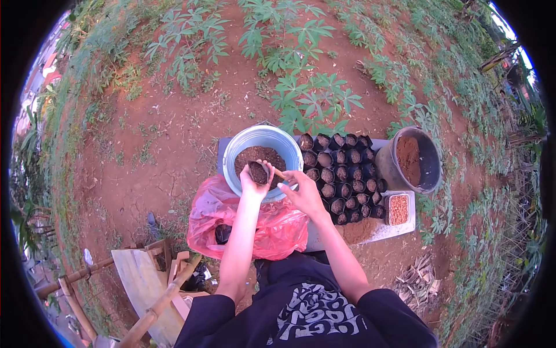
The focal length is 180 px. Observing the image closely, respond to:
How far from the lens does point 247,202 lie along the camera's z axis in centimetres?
45.5

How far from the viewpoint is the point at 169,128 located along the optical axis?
1.486m

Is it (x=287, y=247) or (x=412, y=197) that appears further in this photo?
(x=412, y=197)

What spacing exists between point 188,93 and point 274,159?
1.310m

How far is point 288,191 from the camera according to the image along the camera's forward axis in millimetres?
450

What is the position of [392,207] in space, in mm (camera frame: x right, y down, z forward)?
(526, 137, 726)

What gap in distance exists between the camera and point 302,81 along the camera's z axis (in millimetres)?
1554

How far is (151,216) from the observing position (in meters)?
1.317

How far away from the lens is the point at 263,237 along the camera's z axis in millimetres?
643

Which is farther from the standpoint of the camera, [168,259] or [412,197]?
[168,259]

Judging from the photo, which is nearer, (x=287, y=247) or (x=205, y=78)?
(x=287, y=247)

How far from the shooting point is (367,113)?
5.207 feet

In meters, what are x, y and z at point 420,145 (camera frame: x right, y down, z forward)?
(0.686, -0.162, 0.671)

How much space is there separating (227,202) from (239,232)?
0.192m

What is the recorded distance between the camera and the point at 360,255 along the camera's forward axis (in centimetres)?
151.3

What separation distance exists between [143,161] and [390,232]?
83.32 inches

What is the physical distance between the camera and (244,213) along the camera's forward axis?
0.447 metres

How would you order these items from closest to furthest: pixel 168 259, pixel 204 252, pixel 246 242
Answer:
pixel 246 242 → pixel 204 252 → pixel 168 259

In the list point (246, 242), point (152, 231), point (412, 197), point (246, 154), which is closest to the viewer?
point (246, 242)

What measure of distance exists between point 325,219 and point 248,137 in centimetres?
37.9

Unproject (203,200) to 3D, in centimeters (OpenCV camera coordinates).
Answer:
(-26.8, 7.5, 56.2)

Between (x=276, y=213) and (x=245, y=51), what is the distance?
1295 millimetres

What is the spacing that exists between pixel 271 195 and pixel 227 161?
0.184m
